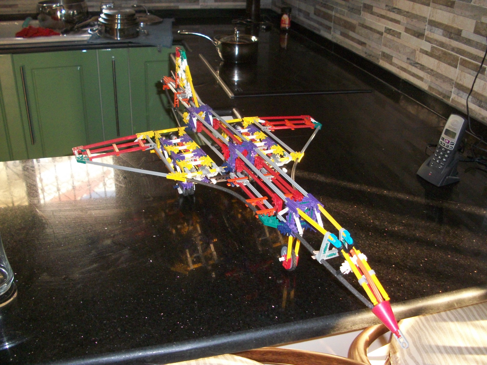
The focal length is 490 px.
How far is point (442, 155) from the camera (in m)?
1.057
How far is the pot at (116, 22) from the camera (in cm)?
231.7
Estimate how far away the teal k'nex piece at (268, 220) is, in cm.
73.7
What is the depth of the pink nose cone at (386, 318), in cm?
57.8
